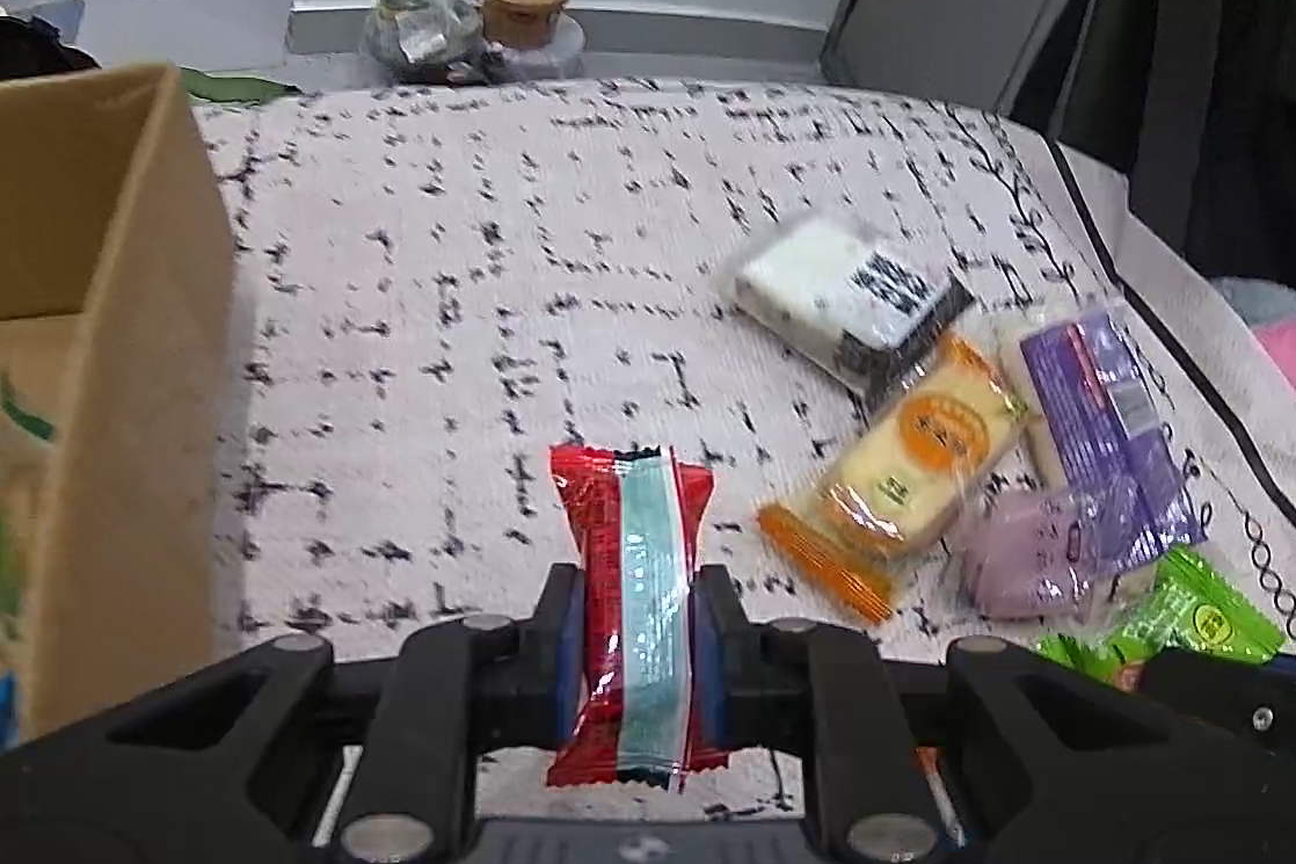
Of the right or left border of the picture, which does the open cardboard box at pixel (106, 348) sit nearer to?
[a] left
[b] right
[a]
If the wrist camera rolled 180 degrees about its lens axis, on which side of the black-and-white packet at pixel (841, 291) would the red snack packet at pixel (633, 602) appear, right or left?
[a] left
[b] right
[b]
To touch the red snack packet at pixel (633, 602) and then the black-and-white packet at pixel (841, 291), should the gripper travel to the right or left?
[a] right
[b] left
[a]
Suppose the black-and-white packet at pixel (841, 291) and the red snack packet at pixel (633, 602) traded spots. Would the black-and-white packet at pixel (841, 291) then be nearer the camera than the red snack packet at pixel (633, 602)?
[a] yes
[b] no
[a]
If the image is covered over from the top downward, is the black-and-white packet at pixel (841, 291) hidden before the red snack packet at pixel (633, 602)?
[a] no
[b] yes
[b]
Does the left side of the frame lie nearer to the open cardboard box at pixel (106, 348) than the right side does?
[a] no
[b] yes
[b]
